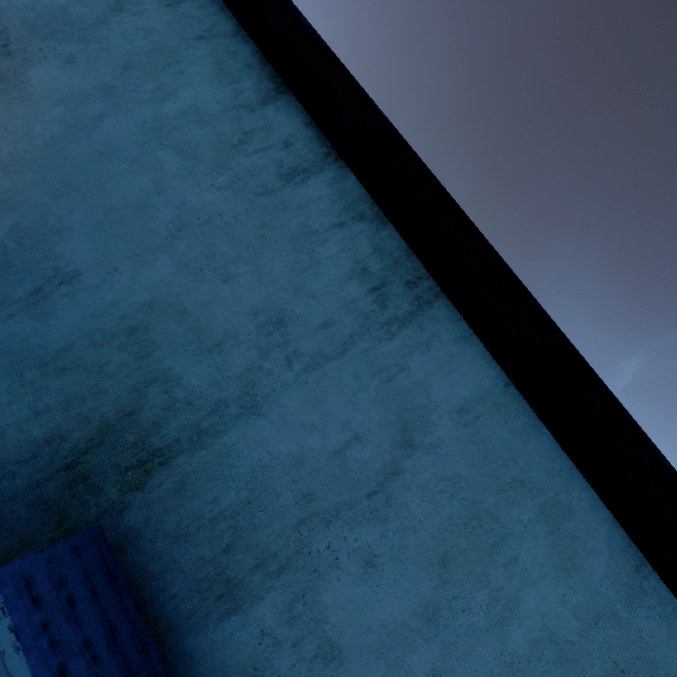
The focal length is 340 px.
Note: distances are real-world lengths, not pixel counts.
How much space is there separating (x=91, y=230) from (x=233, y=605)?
1466mm

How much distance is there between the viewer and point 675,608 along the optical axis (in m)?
1.18

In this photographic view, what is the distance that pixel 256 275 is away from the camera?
1.38 metres

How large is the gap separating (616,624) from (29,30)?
346cm

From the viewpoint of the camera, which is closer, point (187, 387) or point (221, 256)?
point (187, 387)

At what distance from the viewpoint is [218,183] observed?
148 cm

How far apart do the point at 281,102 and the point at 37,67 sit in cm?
112

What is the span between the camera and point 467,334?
4.56ft

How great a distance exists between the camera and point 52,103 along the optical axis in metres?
1.51

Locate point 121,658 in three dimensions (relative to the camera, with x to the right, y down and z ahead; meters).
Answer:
(-0.54, 0.80, 0.85)

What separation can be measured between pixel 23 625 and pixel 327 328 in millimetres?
1078

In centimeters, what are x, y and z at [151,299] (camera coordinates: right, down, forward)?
(-72, -15, 130)

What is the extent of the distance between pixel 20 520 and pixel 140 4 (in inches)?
93.4

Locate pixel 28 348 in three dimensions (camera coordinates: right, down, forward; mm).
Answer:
(-1112, 36, 1212)

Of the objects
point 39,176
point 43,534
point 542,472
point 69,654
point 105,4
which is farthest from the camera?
point 105,4

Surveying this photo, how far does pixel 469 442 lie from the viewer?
127 centimetres

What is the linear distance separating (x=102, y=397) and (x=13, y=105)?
140cm

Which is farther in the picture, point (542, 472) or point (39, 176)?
point (39, 176)

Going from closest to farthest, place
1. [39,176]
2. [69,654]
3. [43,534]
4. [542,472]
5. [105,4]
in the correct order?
[69,654], [43,534], [542,472], [39,176], [105,4]

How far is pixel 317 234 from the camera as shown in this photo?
4.77 feet

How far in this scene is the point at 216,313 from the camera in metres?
1.31

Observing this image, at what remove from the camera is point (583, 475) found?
1271 mm

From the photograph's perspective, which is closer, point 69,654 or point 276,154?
point 69,654
